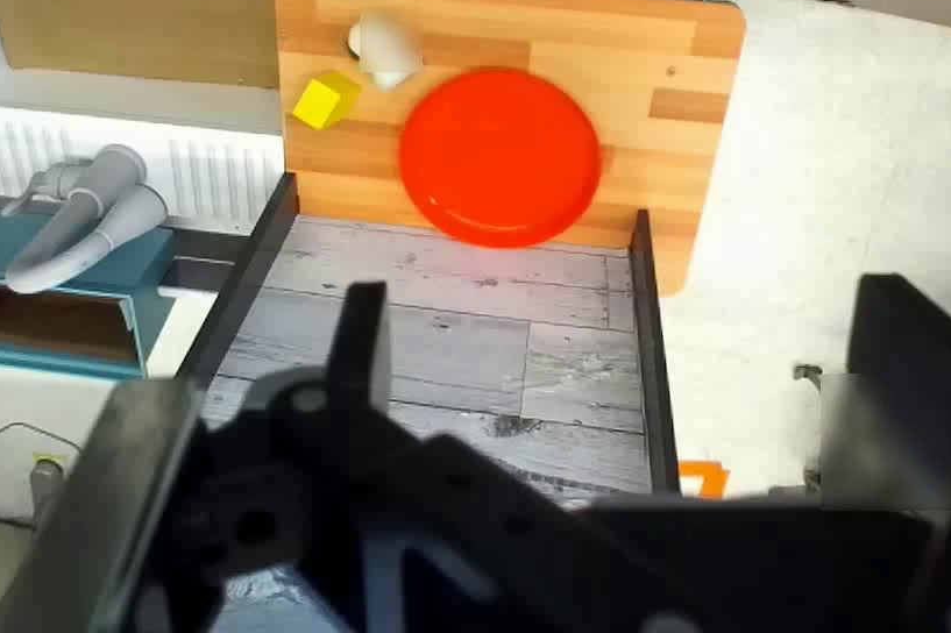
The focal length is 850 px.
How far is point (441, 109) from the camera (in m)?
0.752
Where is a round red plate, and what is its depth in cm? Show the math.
Pixel: (501, 157)
Opposite edges: (397, 158), (603, 158)
Size in the image = 603 - 397 = 206 px
Real size ~ 18.5 cm
Depth = focal length * real size / size in the image = 850 * 18.5 / 206 = 76.3 cm
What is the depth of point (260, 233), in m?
0.735
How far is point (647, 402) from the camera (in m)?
0.628
